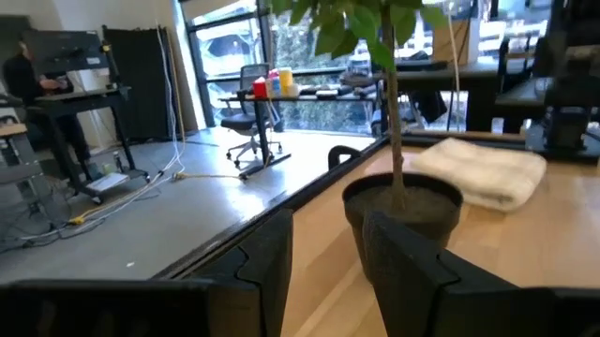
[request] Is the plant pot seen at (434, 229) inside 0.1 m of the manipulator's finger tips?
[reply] no
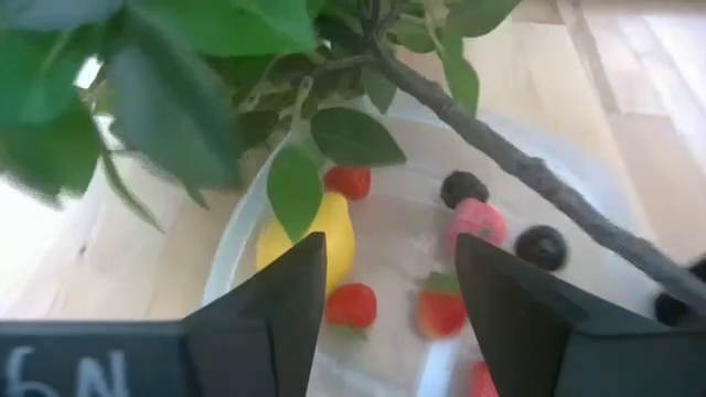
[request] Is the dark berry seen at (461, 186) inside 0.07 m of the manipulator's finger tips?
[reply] no
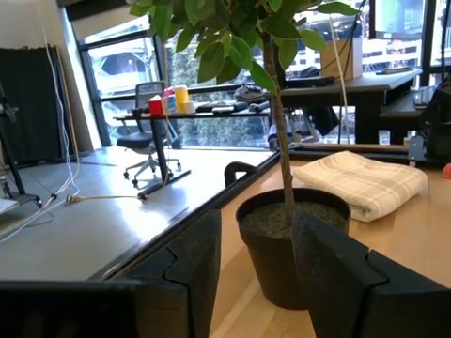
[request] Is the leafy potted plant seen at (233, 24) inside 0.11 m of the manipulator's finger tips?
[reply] no
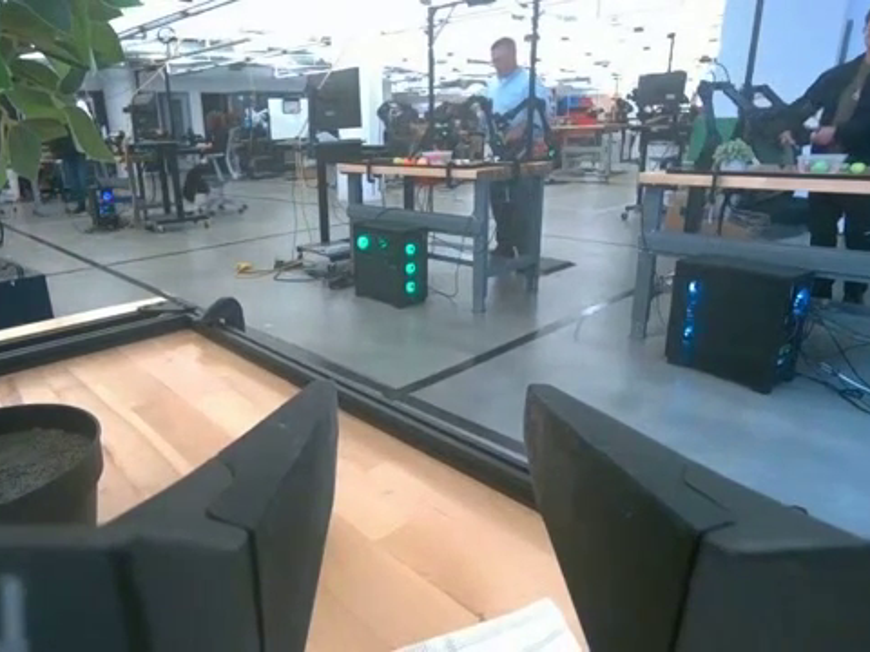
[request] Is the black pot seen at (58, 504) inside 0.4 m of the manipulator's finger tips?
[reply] yes
